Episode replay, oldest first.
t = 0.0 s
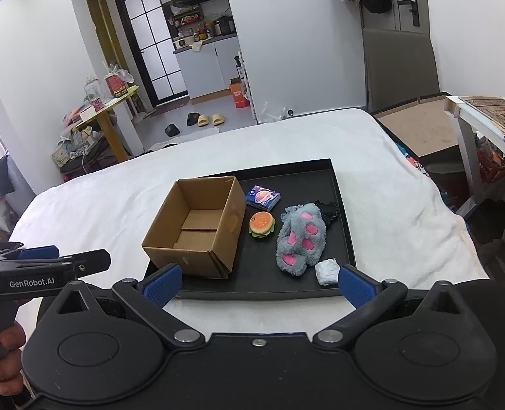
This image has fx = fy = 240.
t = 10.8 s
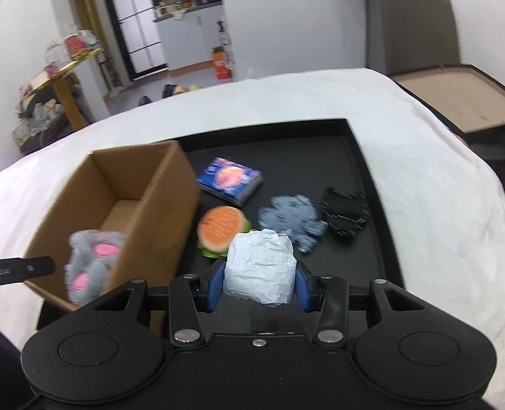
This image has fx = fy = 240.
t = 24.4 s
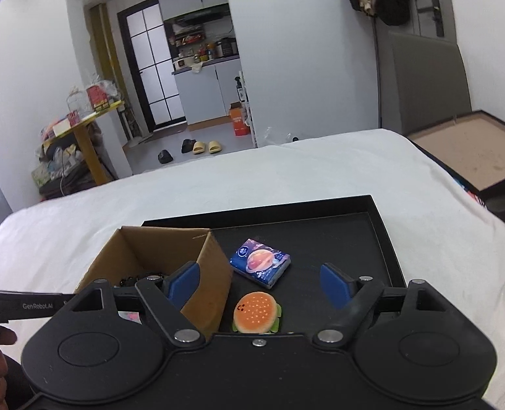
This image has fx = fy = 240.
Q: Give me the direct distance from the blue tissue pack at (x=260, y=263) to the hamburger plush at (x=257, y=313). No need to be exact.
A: 0.08 m.
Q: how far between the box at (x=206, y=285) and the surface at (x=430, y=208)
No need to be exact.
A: 0.39 m.
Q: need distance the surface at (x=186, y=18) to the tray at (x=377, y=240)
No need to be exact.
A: 3.03 m.
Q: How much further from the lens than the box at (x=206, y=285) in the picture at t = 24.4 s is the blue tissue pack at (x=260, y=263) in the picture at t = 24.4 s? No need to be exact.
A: 0.07 m.
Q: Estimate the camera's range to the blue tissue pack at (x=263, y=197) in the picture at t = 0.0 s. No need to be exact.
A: 0.56 m.
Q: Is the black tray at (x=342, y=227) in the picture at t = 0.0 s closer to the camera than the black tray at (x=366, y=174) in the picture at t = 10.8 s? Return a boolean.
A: False
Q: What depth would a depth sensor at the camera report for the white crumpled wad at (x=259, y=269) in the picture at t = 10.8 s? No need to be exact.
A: 0.12 m.
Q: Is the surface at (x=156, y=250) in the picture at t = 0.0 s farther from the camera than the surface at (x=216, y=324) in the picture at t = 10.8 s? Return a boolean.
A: True
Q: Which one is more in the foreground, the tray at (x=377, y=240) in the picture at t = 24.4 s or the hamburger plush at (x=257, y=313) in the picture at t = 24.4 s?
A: The hamburger plush.
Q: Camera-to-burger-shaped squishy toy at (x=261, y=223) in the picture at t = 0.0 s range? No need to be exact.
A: 0.50 m.
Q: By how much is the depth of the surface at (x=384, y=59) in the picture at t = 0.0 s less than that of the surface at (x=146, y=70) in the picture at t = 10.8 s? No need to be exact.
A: 1.98 m.
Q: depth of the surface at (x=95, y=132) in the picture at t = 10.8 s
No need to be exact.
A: 0.62 m.
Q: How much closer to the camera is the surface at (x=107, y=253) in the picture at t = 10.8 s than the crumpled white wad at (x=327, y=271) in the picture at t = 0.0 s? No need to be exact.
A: 0.21 m.
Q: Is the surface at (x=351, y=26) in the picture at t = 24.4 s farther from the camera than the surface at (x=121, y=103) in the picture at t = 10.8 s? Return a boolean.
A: False
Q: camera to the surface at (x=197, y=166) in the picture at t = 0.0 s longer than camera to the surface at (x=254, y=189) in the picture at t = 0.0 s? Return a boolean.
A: True
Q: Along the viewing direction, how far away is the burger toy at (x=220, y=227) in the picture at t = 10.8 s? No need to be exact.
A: 0.25 m.
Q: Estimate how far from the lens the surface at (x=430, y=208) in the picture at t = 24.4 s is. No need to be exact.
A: 0.35 m.
